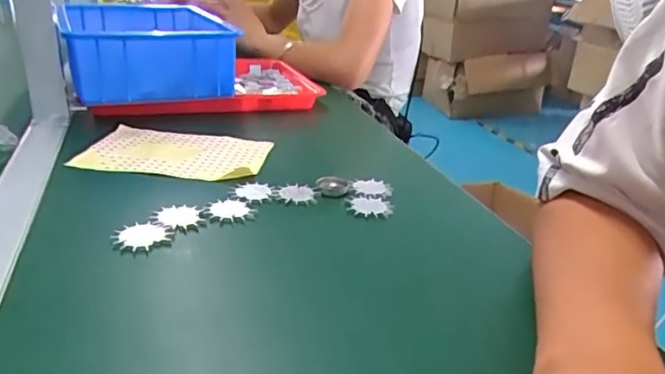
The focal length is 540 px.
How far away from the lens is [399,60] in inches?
44.69

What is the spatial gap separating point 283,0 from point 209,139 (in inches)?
25.73

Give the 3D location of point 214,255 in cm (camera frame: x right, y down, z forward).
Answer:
(-9.6, 5.6, 43.9)

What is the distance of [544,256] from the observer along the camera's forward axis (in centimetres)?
35.4

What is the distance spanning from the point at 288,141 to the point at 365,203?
0.729ft

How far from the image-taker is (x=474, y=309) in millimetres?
921

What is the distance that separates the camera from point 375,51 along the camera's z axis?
102.9 cm

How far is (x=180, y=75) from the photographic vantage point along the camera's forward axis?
2.289 ft

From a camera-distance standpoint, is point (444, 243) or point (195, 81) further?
point (444, 243)

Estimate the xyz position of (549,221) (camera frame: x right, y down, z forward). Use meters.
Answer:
(0.154, 0.025, 0.382)

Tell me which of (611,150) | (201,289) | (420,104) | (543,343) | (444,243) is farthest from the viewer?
(420,104)

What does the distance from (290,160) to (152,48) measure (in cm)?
20.2

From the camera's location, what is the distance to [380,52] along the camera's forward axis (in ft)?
3.402

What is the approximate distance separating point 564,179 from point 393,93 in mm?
815

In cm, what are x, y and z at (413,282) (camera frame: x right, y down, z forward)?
(13.0, 15.2, 85.5)

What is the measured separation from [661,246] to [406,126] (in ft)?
3.166

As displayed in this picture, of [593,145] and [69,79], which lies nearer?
[593,145]

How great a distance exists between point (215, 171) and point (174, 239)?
0.468 ft

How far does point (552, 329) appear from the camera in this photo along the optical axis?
28.9 cm

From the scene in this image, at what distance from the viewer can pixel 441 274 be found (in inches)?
35.06

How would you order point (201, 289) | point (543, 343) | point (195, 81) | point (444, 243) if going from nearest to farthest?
point (543, 343)
point (201, 289)
point (195, 81)
point (444, 243)

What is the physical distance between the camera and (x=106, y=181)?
1.674 ft

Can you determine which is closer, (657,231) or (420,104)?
(657,231)
